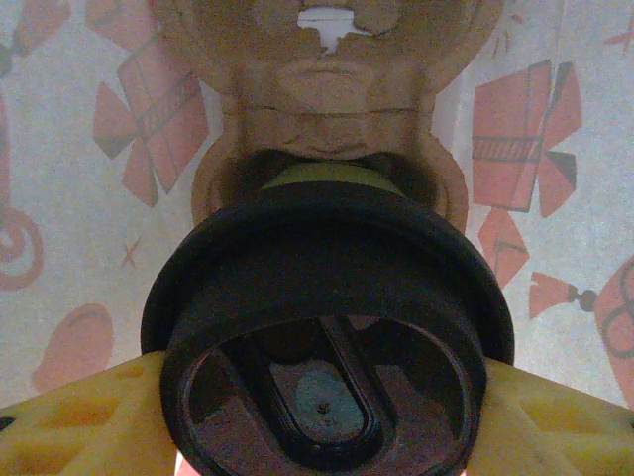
How far into the scene is the takeout coffee at (x=327, y=297), counting from the camera in millimetres? A rough figure will do. Spell it out.
sixty-two millimetres

Check: the spot at pixel (x=506, y=366) nearer than 36 millimetres to camera?
no

Depth estimate for the brown cardboard cup carrier at (x=327, y=88), please. Answer in millimetres. A rough figure will do. Spell it out.
one hundred twenty-two millimetres

Seen from the camera, which is farther off, the spot at pixel (x=343, y=148) or the spot at pixel (x=227, y=289)?
the spot at pixel (x=343, y=148)

What's the distance from my viewpoint to the spot at pixel (x=421, y=373) in millimetres? A rough figure will do. Spell it out.
seventy-five millimetres

What's the as-the-crow-flies distance from the brown cardboard cup carrier at (x=327, y=88) to the spot at pixel (x=421, y=373) in millimetres? A rough figure will do. Spell it out.
eighty-nine millimetres

Please tell me the depth of the spot at pixel (x=210, y=359) as seen from the camera. Answer in millimetres. A rough figure will do. Spell it out.
seventy-two millimetres

